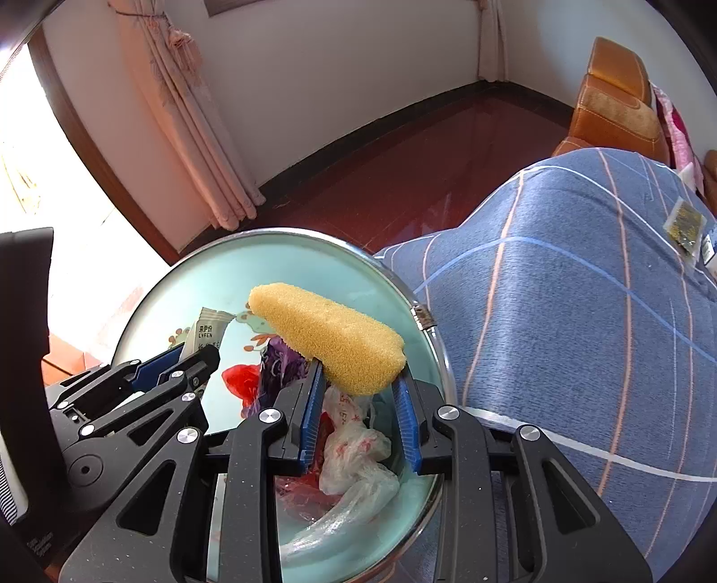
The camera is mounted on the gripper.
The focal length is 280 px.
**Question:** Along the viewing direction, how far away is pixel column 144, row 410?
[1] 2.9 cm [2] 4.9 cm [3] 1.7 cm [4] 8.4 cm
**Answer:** [4] 8.4 cm

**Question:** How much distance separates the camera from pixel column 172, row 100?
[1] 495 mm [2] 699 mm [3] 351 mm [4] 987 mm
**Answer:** [1] 495 mm

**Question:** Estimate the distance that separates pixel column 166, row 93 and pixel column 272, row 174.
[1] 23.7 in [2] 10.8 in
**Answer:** [1] 23.7 in

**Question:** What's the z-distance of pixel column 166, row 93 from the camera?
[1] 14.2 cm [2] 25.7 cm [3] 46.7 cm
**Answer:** [3] 46.7 cm

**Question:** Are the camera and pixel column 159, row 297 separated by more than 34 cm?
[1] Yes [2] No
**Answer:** [2] No

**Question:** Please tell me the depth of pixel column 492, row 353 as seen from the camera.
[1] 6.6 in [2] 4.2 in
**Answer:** [2] 4.2 in

